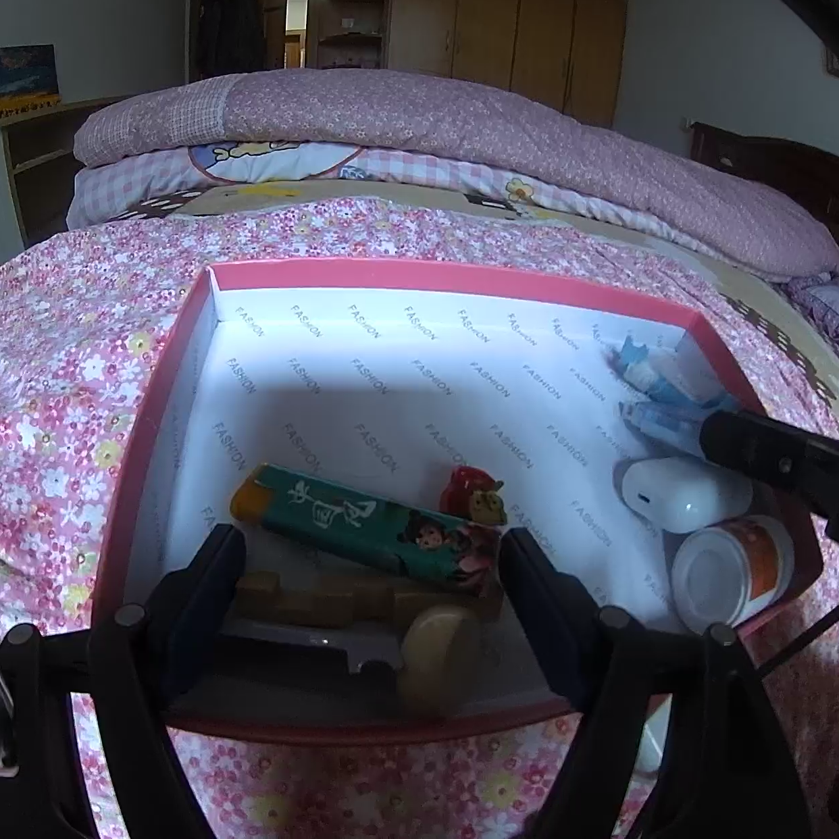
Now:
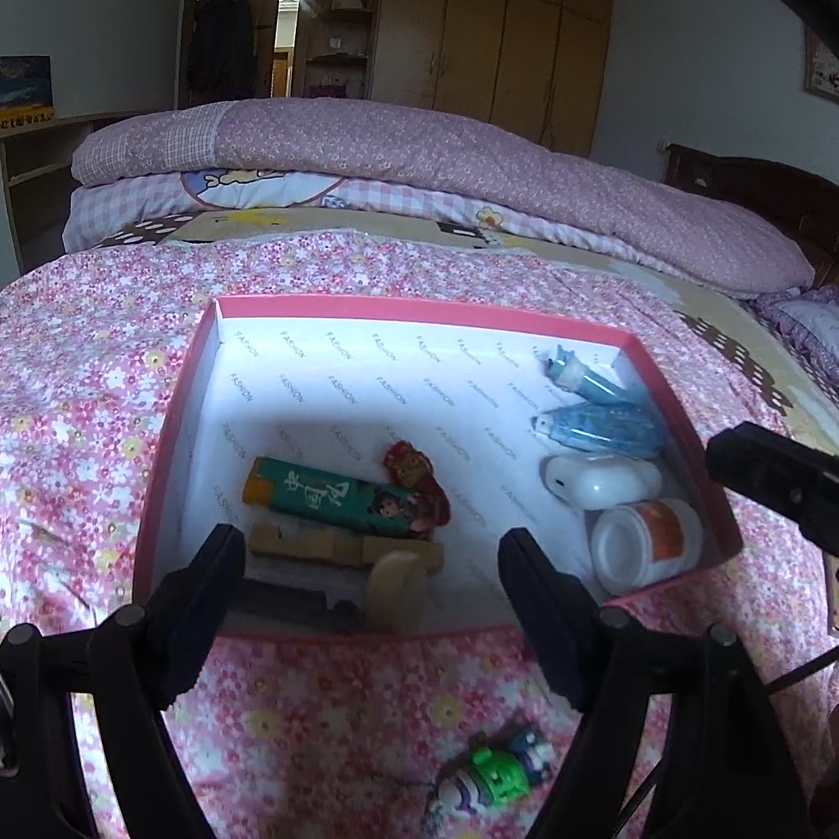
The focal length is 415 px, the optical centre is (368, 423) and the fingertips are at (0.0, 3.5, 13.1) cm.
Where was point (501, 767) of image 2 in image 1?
out of view
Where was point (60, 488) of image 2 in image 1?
[22, 506]
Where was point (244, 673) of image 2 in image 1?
[246, 750]
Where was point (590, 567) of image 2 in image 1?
[667, 598]
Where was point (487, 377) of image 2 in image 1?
[545, 360]
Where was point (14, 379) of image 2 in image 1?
out of view
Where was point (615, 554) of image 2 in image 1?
[701, 586]
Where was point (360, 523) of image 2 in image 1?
[385, 556]
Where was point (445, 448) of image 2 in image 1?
[502, 452]
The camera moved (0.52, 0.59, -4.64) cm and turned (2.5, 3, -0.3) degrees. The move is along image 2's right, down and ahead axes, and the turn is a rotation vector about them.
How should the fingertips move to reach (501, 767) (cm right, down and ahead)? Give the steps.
In image 1: out of view, so can't triangulate
Depth ≈ 10.1 cm
Right of the camera ≈ 4.6 cm
Down from the camera ≈ 11.9 cm
Offset = (right, down, depth) - fingertips = (4.6, 11.9, 10.1) - (0.0, 3.5, 13.1) = (4.6, 8.4, -3.0) cm
Between the fingers? no
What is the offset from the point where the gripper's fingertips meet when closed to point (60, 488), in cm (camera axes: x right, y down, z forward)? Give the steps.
In image 1: (22, 506)
Lens distortion: too large to triangulate
Depth ≈ 15.3 cm
Right of the camera ≈ -14.4 cm
Down from the camera ≈ 3.0 cm
Offset = (right, down, depth) - fingertips = (-14.4, 3.0, 15.3) - (0.0, 3.5, 13.1) = (-14.4, -0.5, 2.2) cm
Between the fingers? no
